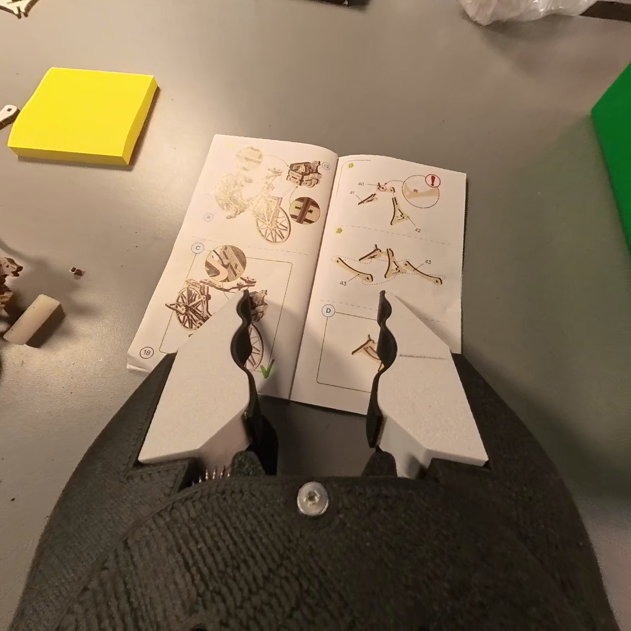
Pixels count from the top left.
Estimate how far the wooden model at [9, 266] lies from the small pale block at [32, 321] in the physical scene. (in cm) 3.0 centimetres
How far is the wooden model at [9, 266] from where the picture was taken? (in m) 0.137 metres
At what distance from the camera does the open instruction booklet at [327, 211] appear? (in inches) 6.7 inches
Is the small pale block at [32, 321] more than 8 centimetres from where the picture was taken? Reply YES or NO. YES
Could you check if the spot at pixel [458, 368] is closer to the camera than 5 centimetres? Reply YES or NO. NO
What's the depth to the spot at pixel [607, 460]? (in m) 0.132 metres
